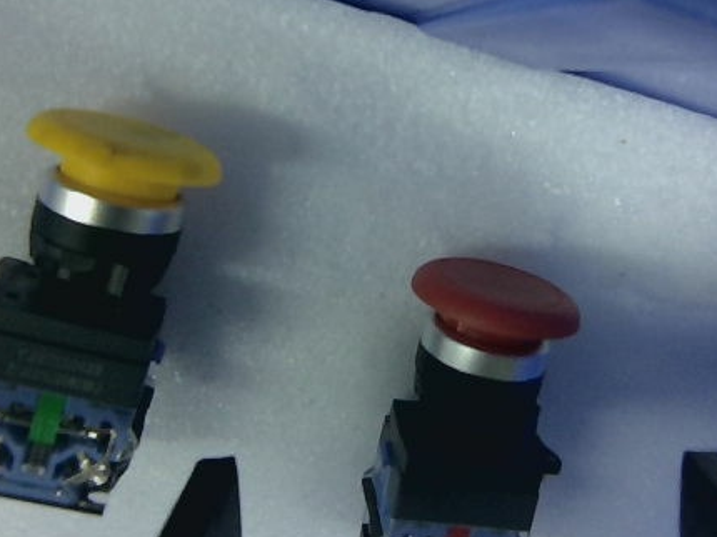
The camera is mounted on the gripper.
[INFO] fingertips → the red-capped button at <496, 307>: 0.036 metres
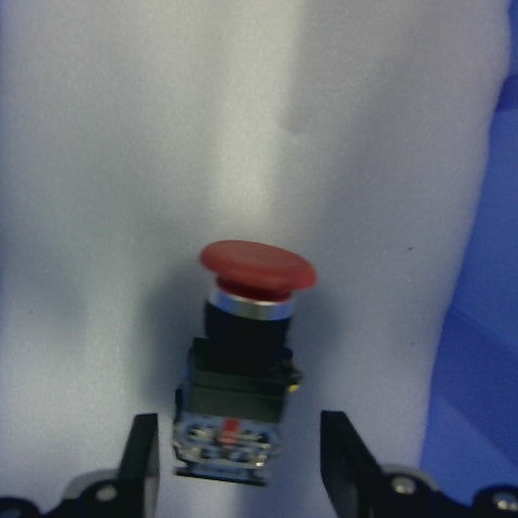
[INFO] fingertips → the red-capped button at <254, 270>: 0.054 metres
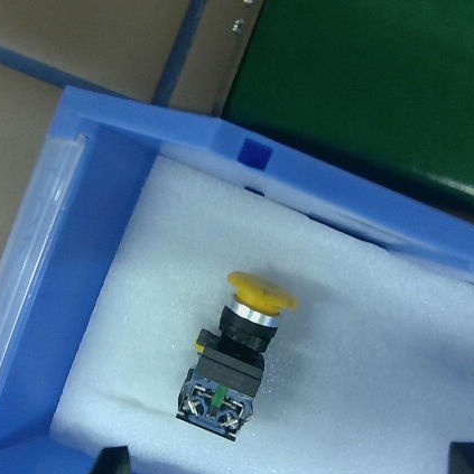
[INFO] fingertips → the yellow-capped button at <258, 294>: 0.111 metres
